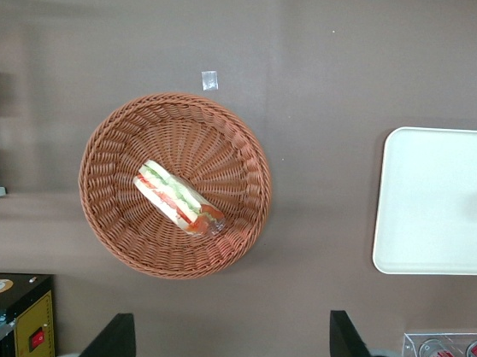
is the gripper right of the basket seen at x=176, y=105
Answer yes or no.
yes

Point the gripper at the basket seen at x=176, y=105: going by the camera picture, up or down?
up

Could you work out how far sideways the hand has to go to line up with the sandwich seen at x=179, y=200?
9.2 cm to the left

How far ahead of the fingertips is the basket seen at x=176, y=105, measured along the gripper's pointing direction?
36.4 cm

